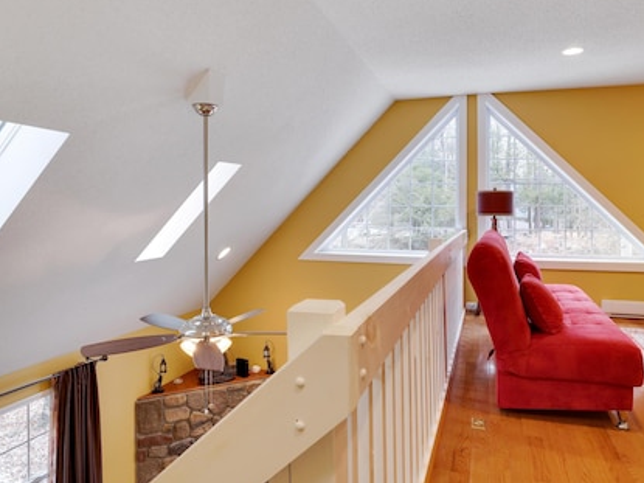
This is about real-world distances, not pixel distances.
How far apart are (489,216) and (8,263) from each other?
4.31 meters

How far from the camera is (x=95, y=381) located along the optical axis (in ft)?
15.0

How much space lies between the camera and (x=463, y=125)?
5.05 meters

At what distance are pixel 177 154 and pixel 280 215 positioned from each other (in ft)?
8.00

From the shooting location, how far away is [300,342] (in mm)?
773

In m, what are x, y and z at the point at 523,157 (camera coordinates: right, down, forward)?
(2.30, -0.96, 4.99)

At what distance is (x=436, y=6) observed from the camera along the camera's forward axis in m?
2.74

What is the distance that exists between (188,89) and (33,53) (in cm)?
87

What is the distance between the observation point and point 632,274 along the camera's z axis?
4536mm

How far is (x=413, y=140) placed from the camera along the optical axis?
17.2 ft

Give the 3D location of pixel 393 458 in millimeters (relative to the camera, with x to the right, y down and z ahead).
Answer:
(192, 564, 1235)

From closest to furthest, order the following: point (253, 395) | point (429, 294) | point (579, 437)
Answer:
point (253, 395)
point (429, 294)
point (579, 437)

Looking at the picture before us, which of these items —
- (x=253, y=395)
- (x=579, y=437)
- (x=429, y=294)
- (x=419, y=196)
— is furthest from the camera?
(x=419, y=196)

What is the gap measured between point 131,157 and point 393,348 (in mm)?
2385

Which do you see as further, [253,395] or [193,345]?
[193,345]

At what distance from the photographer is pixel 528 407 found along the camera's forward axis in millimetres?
2444

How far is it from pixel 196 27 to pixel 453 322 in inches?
101

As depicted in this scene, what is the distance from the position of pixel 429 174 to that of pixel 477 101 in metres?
0.99

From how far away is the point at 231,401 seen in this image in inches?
216

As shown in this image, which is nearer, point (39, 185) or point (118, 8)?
point (118, 8)

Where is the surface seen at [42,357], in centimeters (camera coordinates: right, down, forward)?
(-230, 95, 412)

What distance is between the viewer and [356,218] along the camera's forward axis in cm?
570
